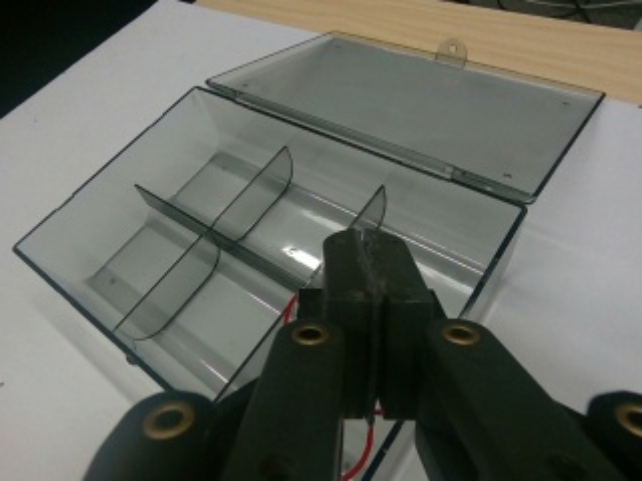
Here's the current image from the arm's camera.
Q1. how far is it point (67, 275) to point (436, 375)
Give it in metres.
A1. They're about 0.213 metres apart.

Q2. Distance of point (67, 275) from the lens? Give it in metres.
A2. Maybe 0.221 metres.

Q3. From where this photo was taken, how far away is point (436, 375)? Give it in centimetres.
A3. Depth: 6.6 centimetres.

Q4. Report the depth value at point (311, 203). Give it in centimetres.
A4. Point (311, 203) sits about 23.1 centimetres away.

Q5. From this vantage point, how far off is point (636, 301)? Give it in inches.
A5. 6.8 inches.

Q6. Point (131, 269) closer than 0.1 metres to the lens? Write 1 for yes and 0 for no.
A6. 0

